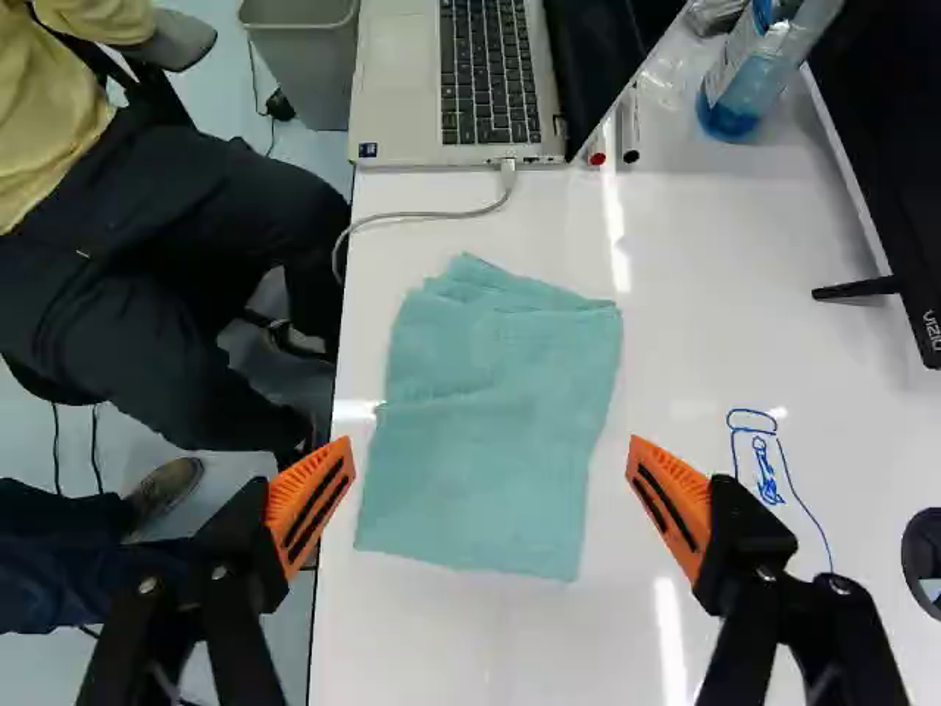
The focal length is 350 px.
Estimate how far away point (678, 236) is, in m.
0.350
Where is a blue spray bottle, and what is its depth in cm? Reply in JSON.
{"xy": [749, 74], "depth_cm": 32.6}
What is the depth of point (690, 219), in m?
0.356
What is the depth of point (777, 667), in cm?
24.6
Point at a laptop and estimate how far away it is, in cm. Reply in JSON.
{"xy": [462, 83], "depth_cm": 38.1}
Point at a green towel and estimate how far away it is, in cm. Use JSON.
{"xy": [493, 421], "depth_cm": 26.3}
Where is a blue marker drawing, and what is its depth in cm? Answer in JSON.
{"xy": [765, 462], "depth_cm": 29.0}
